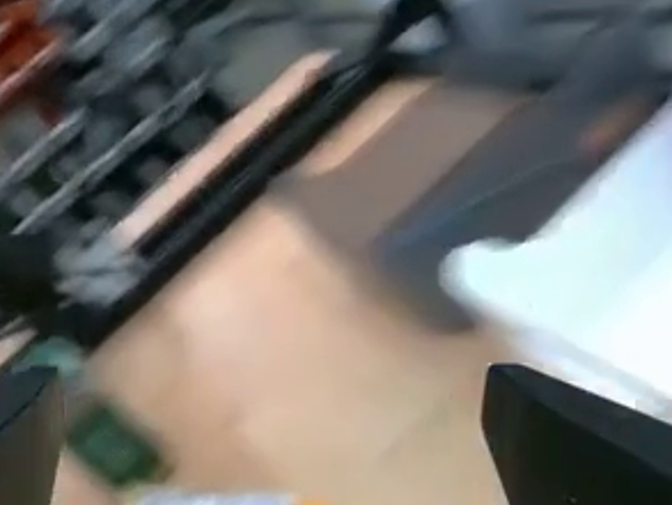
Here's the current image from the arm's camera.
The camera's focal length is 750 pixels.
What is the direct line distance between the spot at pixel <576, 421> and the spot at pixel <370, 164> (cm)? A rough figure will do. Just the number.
41
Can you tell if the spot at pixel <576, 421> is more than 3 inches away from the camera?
Yep.
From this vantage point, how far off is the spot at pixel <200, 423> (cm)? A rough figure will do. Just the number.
47
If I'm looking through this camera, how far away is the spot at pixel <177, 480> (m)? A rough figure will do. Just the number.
0.44
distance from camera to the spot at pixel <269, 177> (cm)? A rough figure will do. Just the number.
66
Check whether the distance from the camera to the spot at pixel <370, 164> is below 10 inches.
Nope.
